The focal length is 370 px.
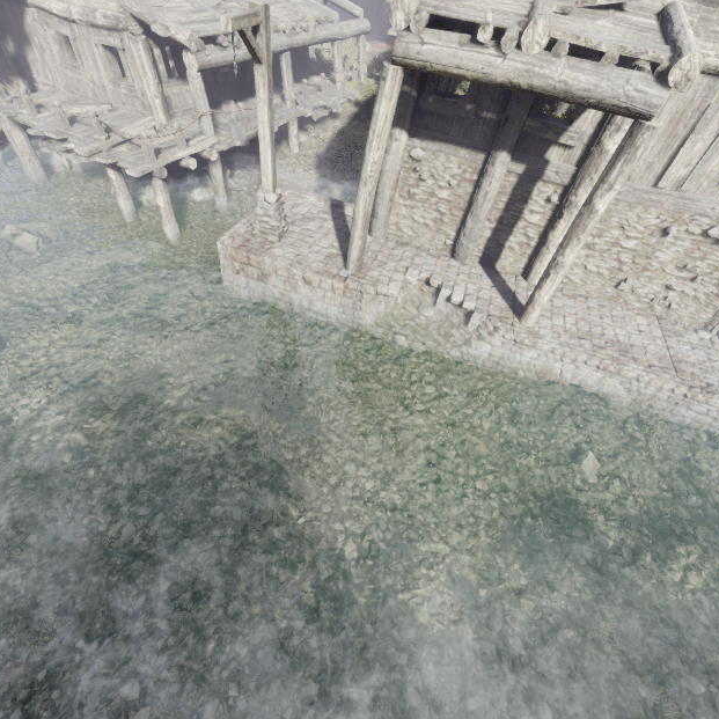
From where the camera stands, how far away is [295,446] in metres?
7.94

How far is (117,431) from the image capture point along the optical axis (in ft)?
25.6

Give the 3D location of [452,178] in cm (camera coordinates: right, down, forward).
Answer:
(242, -471, 964)

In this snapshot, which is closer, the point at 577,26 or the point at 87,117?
the point at 577,26

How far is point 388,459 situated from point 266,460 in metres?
2.53

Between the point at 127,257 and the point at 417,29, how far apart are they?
10.3m

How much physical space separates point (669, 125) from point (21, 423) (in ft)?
48.7

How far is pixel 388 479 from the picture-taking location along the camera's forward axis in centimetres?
759

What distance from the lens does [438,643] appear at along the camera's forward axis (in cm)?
582

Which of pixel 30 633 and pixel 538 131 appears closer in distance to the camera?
pixel 30 633

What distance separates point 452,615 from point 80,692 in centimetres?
541

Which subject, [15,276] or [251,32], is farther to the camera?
[15,276]

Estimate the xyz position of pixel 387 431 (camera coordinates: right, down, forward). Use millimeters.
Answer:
(632, 1623, 8356)

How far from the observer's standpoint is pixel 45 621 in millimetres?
5572

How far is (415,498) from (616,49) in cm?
832

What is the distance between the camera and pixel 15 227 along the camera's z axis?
457 inches

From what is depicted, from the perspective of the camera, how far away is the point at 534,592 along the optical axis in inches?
253

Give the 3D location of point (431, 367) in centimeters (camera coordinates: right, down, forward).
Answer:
(189, 22, 969)

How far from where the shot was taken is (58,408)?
8.06 m

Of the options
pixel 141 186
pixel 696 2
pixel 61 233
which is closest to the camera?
pixel 696 2

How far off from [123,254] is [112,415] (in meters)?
6.29

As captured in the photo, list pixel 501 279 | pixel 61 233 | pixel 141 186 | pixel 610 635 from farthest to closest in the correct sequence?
1. pixel 141 186
2. pixel 61 233
3. pixel 501 279
4. pixel 610 635

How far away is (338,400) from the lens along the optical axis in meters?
8.83
